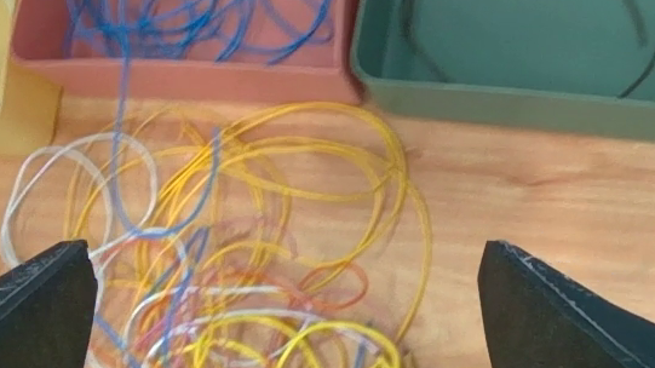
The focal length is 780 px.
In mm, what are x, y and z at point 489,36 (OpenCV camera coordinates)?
(88, -81, 432)

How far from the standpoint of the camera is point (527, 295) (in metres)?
0.119

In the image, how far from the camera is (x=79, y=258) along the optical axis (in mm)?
136

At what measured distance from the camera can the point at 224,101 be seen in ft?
1.490

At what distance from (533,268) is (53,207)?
15.82 inches

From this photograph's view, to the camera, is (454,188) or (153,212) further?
(153,212)

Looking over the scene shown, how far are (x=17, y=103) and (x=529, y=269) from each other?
38.8cm

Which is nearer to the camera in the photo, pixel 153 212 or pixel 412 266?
pixel 412 266

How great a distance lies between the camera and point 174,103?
1.536 ft

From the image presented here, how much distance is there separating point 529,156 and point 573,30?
0.240ft

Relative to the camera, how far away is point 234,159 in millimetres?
450

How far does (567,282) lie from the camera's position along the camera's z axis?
0.117 metres

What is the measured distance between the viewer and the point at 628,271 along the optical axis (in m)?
0.390

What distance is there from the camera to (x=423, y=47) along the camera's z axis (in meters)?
0.440

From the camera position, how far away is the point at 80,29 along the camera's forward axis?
492 millimetres

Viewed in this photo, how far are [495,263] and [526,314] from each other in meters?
0.017

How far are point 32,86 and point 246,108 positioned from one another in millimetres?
128

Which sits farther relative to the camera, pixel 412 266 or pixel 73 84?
pixel 73 84

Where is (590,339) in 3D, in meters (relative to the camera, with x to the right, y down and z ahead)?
(0.031, 0.019, 0.095)

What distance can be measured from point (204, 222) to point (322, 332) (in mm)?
94

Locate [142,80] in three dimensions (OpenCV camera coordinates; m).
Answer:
(-0.105, -0.059, 0.437)
